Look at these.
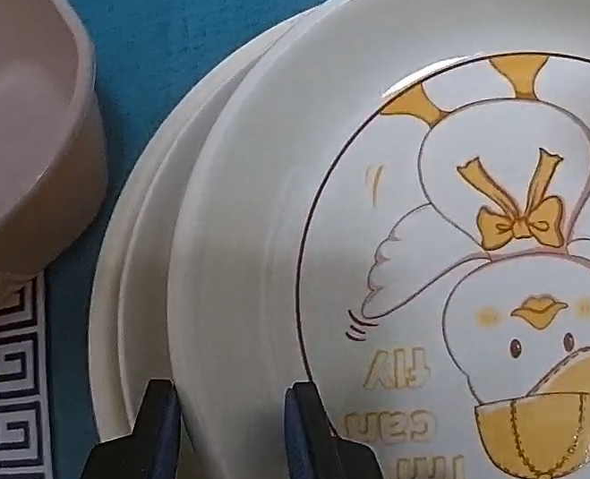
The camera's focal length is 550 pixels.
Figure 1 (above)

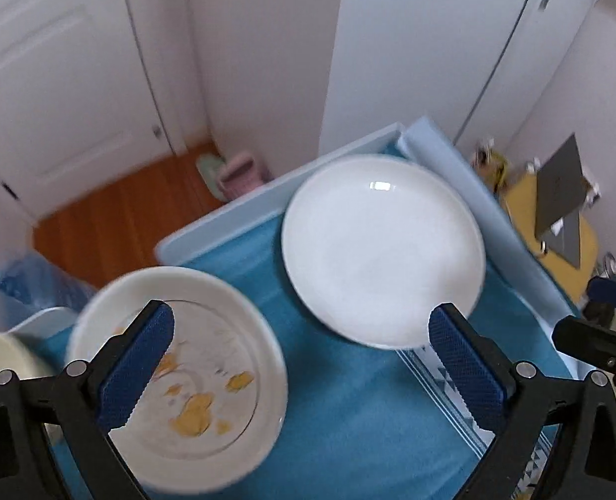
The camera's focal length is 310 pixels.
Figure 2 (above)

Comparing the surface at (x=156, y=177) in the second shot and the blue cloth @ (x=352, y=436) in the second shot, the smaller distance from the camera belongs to the blue cloth @ (x=352, y=436) in the second shot.
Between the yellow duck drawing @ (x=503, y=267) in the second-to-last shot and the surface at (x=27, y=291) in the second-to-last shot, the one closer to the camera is the yellow duck drawing @ (x=503, y=267) in the second-to-last shot.
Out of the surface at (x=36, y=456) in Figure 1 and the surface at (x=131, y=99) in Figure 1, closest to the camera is the surface at (x=36, y=456) in Figure 1.
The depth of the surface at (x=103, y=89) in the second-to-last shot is 23 centimeters.
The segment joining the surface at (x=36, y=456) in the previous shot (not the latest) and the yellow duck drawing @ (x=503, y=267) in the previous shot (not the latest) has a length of 16 centimeters.
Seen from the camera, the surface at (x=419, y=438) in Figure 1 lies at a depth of 13 centimeters.
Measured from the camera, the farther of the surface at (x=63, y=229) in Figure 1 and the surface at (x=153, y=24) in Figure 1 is the surface at (x=153, y=24) in Figure 1.
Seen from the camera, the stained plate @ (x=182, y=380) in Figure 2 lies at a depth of 22 centimeters.
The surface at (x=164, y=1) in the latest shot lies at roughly 65 centimeters from the camera.
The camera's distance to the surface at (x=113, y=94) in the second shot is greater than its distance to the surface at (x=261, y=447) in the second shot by 64 centimeters.
